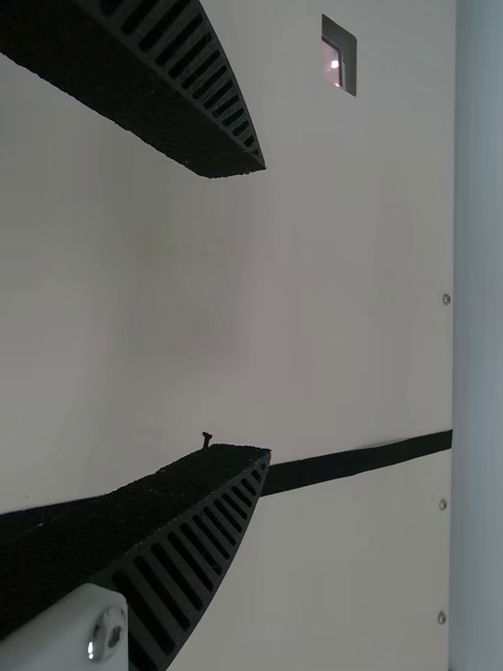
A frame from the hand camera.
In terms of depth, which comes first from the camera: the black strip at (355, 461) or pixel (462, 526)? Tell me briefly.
Closer: the black strip at (355, 461)

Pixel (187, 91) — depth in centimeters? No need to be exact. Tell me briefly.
Around 8 cm.

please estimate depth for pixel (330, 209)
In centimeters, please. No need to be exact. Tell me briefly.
39 cm from the camera.

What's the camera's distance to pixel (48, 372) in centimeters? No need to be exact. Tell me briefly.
That's 24 cm.

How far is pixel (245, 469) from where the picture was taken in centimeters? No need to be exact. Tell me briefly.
Roughly 10 cm from the viewpoint.

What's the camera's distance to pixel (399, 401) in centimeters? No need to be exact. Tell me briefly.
Around 46 cm.

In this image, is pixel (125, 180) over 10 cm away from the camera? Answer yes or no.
Yes.

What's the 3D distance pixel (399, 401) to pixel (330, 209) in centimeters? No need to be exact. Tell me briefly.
Straight line: 22 cm.

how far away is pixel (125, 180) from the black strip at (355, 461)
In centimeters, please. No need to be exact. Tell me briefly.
It comes to 32 cm.

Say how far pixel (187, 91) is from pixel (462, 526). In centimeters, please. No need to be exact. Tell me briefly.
Estimated: 63 cm.

